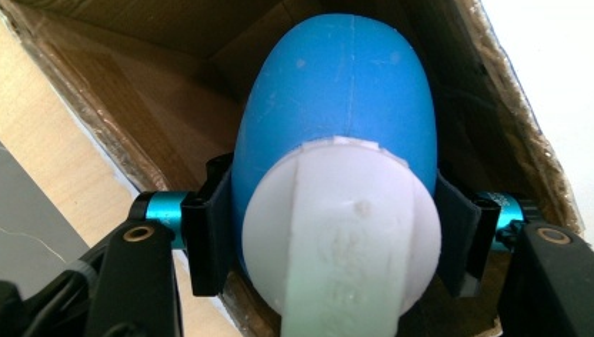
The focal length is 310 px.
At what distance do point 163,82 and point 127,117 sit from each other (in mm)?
46

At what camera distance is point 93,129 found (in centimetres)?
8.2

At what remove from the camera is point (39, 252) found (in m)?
1.086

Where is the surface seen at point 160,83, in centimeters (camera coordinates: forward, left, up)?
(12.9, 5.7, 3.5)

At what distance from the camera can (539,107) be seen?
0.758 feet

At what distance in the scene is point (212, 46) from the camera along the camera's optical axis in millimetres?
210

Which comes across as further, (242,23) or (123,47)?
(242,23)

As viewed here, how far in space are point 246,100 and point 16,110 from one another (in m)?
0.214

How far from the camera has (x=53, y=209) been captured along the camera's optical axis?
1045mm

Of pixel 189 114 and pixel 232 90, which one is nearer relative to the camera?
pixel 189 114

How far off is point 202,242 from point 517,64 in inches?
10.11

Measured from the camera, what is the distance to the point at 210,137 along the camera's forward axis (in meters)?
0.146

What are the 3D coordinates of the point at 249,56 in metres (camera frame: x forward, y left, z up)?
(0.232, 0.036, 0.084)

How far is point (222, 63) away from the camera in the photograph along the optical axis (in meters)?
0.233

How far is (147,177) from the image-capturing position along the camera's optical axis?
0.287 ft

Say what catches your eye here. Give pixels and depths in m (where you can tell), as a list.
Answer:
- cardboard box (137, 104): 0.103 m
- white cap (339, 226)

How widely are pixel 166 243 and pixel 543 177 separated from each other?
0.095 m

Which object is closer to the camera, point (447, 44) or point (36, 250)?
point (447, 44)
